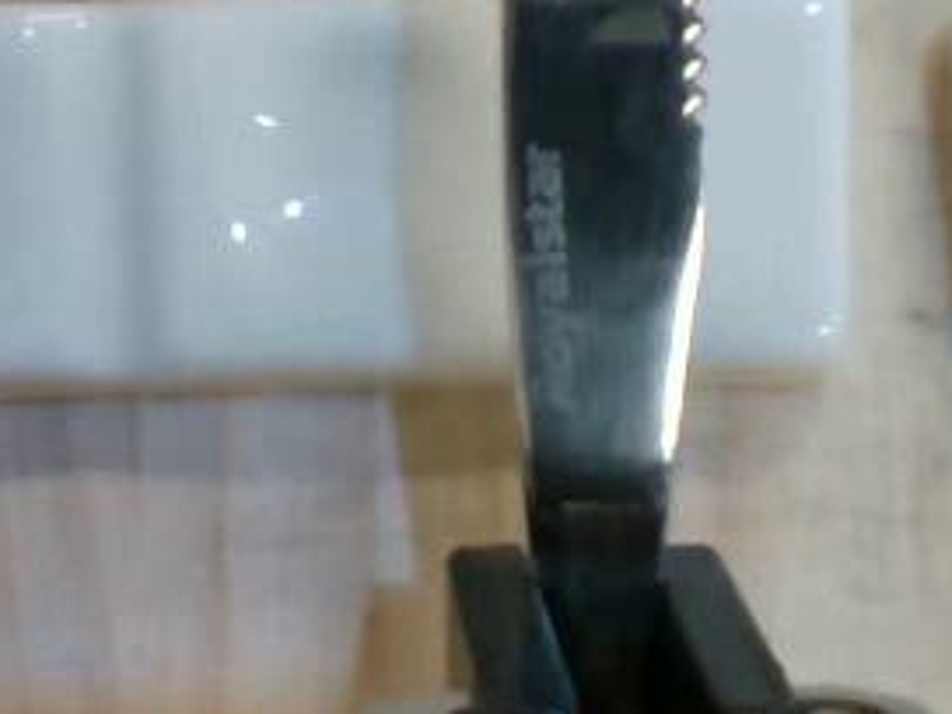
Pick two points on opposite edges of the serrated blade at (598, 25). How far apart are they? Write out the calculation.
Physical span ≈ 1.5 cm
Opposite edges: (504, 27), (693, 23)
Apparent span = √((693 - 504)² + (27 - 23)²) = 189 px
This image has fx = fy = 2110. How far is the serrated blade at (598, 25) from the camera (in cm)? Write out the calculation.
Distance from the camera = focal length · physical span / apparent span = 2110 · 1.5 / 189 = 16.7 cm
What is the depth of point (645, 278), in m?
0.171
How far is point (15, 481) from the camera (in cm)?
25.4
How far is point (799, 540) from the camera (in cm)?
24.2
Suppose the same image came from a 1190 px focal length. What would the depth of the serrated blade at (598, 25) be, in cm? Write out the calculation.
Distance from the camera = focal length · physical span / apparent span = 1190 · 1.5 / 189 = 9.4 cm
